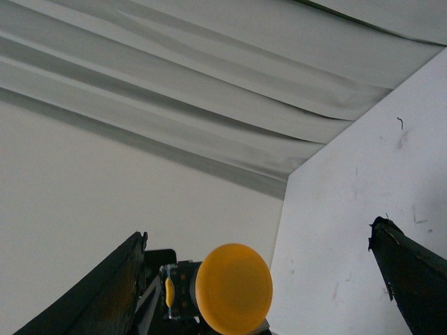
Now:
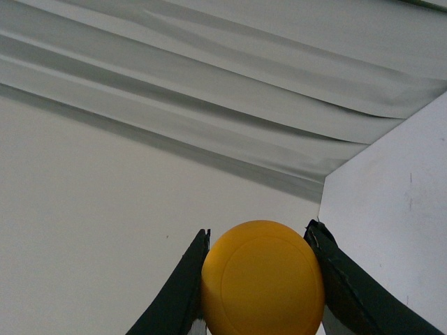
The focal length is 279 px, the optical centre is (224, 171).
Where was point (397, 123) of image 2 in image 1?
[348, 125]
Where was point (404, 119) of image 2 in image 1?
[353, 121]
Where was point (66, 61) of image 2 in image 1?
[39, 55]
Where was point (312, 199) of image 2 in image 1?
[277, 196]
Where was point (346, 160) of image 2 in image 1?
[307, 158]
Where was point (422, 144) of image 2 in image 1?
[366, 142]
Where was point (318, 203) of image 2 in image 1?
[282, 199]
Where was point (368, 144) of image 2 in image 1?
[325, 144]
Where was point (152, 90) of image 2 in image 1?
[125, 87]
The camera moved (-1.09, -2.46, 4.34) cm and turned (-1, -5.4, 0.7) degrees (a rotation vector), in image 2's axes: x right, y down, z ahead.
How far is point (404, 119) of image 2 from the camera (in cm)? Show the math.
Match in image 1: (353, 121)
Lens distortion: small
Corrected for the turn = (353, 121) rotated by (1, 5.4, -0.7) degrees = (386, 111)
Parallax in x = 386 - 404 = -18 px
Pixels from centre = 386 - 224 = 162 px
Depth = (focal length * move right - pixels from centre * move ahead) / parallax = (279 * (-1.09) - 162 * 4.34) / (-18) = (-304.11 - 703.08) / (-18) = -1007.19 / (-18) = 56.0 cm
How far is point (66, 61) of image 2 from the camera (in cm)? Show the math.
Match in image 1: (39, 55)
Lens distortion: small
Corrected for the turn = (39, 55) rotated by (1, 5.4, -0.7) degrees = (72, 58)
Parallax in x = 72 - 66 = 6 px, too small to triangulate
Depth by eye: about 64.6 cm
